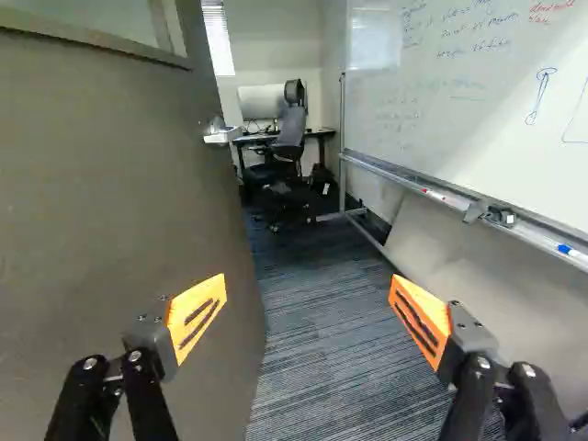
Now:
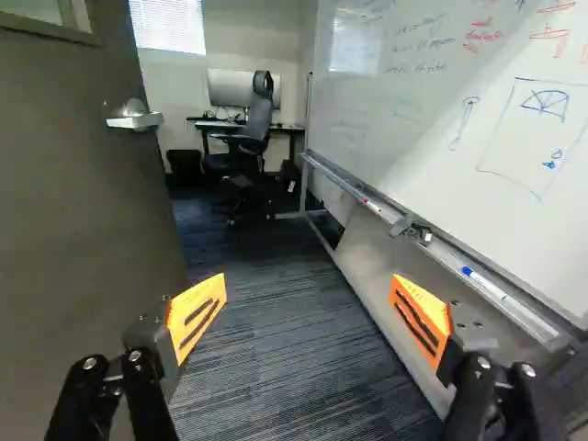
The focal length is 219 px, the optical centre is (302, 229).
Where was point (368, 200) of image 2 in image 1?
[427, 190]
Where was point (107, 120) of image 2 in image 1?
[204, 137]
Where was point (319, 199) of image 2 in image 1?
[356, 198]
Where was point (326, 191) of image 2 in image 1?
[364, 189]
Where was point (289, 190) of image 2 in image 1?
[324, 193]
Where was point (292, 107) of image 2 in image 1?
[318, 110]
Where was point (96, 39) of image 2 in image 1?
[189, 63]
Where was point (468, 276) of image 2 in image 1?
[566, 254]
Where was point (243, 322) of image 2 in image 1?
[307, 322]
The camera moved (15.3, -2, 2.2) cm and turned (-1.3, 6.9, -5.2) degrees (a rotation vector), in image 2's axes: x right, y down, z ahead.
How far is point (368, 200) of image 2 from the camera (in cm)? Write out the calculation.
In image 1: (427, 190)
Lens distortion: small
Corrected for the turn = (427, 190) rotated by (1.3, -6.9, 5.2) degrees = (398, 197)
Disparity in x = 398 - 368 = 30 px
Pixels from centre = 398 - 302 = 96 px
Depth = (focal length × move right - pixels from centre × move ahead) / disparity = (219 × 15.3 - 96 × 2.2) / 30 = (3350.7 - 211.2) / 30 = 3139.5 / 30 = 104.7 cm
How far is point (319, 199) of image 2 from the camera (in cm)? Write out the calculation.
In image 1: (356, 198)
Lens distortion: small
Corrected for the turn = (356, 198) rotated by (1.3, -6.9, 5.2) degrees = (332, 197)
Disparity in x = 332 - 319 = 13 px
Pixels from centre = 332 - 302 = 30 px
Depth = (focal length × move right - pixels from centre × move ahead) / disparity = (219 × 15.3 - 30 × 2.2) / 13 = (3350.7 - 66) / 13 = 3284.7 / 13 = 252.7 cm
